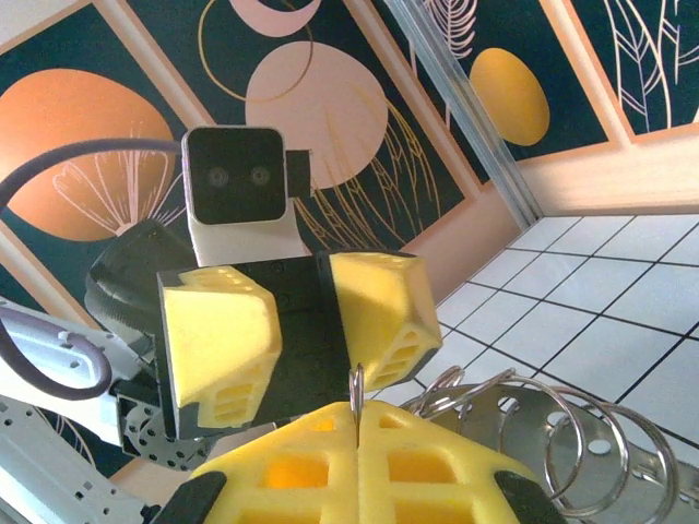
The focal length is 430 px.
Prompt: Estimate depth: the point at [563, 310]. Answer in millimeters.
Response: about 550 mm

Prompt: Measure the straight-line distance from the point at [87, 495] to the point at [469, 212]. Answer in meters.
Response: about 0.732 m

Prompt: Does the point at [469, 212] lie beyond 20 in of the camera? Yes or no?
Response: yes

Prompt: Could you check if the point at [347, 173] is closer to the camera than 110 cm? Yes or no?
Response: yes

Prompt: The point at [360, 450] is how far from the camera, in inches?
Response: about 2.7 in

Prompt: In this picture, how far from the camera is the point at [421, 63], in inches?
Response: about 31.4 in

